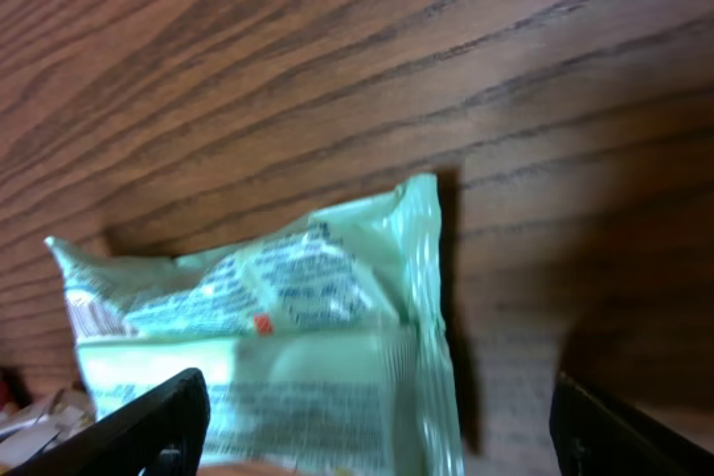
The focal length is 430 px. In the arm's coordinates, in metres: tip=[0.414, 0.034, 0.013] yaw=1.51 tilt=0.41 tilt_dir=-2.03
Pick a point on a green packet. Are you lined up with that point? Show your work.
Green packet: at (296, 310)
Going straight down, the gripper lands at: (376, 393)
Error right in the image: about -0.020 m
Error up in the image: about 0.017 m
Image right, in the arm's axes = (cos(yaw), sin(yaw)) = (cos(1.51), sin(1.51)) = (0.061, 0.998)
Image up, in the arm's axes = (-sin(yaw), cos(yaw)) = (-0.998, 0.061)
Move = error right * image right + error up * image up = -0.020 * (0.061, 0.998) + 0.017 * (-0.998, 0.061) = (-0.018, -0.019) m
Goal = tip + move = (0.414, 0.034) + (-0.018, -0.019) = (0.396, 0.015) m
Distance to move = sqrt((-0.018)^2 + (-0.019)^2) = 0.026 m
Lined up (within 0.02 m)? 0.026 >= 0.02, so no
